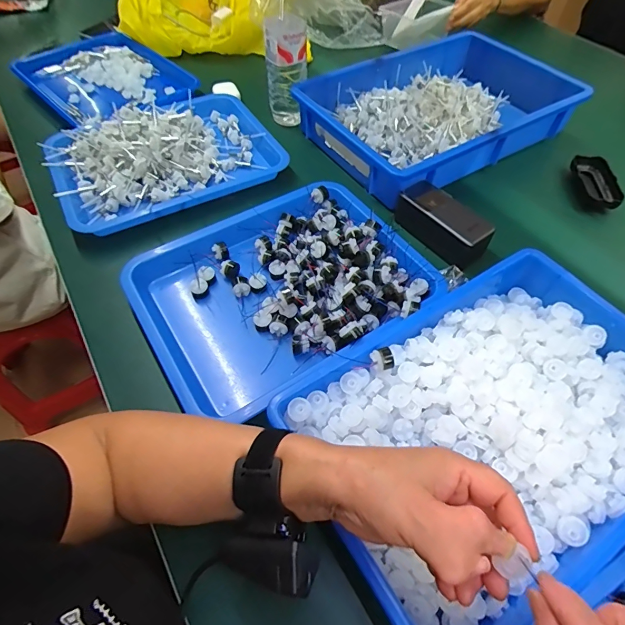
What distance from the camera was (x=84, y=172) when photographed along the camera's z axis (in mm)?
602

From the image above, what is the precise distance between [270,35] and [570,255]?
22.73 inches

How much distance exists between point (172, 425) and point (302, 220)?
0.34 meters

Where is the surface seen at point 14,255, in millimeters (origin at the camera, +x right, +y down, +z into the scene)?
(-539, -102, 722)

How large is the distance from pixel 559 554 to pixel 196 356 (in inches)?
15.50

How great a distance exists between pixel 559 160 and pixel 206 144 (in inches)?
23.15

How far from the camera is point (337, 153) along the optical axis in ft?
2.12

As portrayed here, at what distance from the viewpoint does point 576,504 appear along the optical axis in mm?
323

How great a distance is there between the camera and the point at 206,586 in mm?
315

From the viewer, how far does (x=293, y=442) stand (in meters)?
0.28

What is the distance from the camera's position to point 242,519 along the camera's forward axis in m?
0.29

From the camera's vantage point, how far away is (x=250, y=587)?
321mm

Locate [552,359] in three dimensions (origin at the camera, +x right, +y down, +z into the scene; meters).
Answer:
(0.247, 0.048, 0.411)

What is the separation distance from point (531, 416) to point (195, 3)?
1166 millimetres

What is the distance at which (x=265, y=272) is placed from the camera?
1.687 ft

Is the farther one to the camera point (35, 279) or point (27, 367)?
point (27, 367)

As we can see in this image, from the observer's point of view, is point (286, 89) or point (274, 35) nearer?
point (274, 35)

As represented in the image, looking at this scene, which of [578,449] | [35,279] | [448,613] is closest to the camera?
[448,613]

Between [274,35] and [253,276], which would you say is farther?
[274,35]

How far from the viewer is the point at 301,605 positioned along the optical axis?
32.7 cm

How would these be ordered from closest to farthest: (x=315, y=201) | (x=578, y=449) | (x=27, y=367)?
(x=578, y=449)
(x=315, y=201)
(x=27, y=367)

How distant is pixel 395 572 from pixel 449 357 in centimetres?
19.2

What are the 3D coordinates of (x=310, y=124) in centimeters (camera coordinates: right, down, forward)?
(-0.4, -31.9, 67.7)
